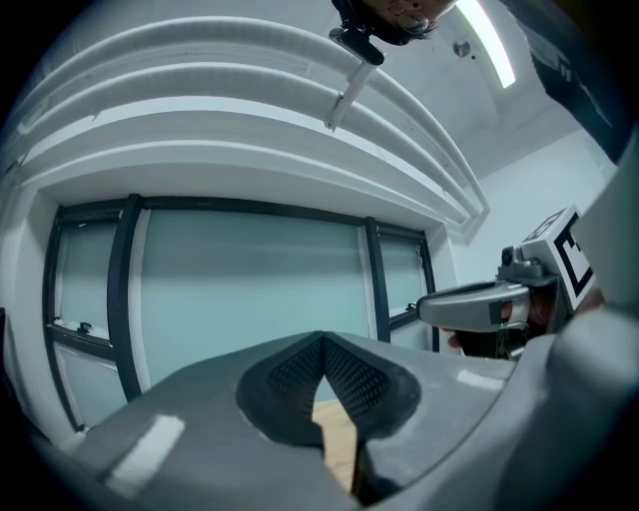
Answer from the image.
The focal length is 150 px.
depth of point (336, 148)
(in cm)

Roughly 73.3 centimeters.

Using depth, how far is point (199, 249) from point (371, 171) (cm)?

The distance is about 116.8 centimeters.

What's farther from the viewpoint: point (371, 171) or point (450, 241)?

It would be point (450, 241).

What is the distance between the camera and point (382, 336) (cm)?

96.0 centimeters from the camera.

For this image, determine the depth of point (216, 257). (in cm)

About 72.2 centimeters.

Camera-to-point (199, 249) range (cm)?

Point (199, 249) sits about 68.9 centimeters away.

For this image, determine the depth of point (308, 205). (in cm)

93.9 centimeters or so.

